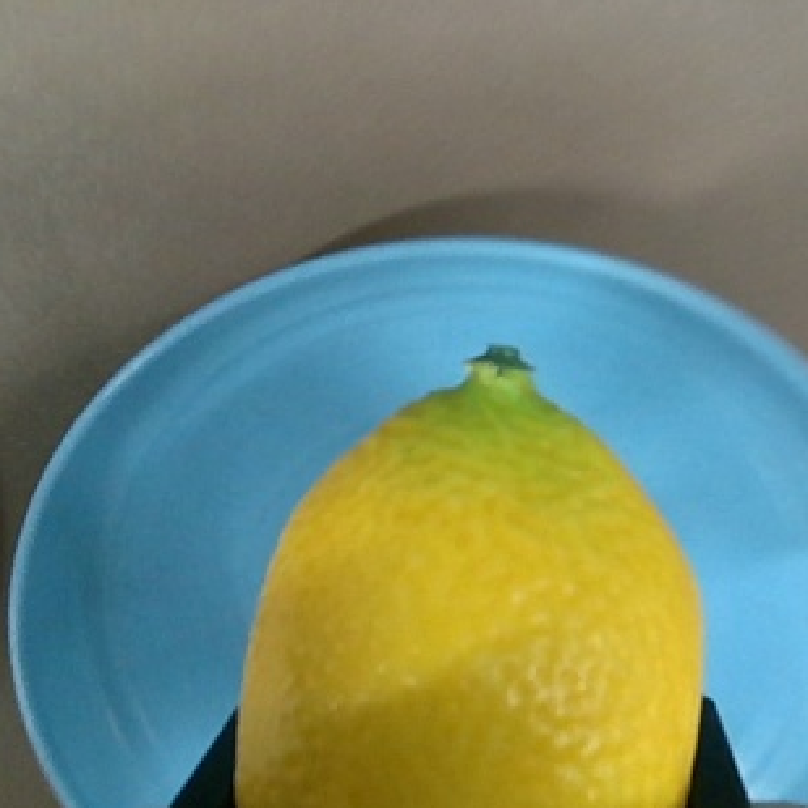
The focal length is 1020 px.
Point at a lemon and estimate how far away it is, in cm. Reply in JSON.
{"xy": [469, 704], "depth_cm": 11.0}
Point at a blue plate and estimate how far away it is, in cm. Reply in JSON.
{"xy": [166, 495], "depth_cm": 22.4}
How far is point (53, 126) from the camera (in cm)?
20.6
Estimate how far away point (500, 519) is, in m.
0.120
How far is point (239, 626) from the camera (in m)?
0.240
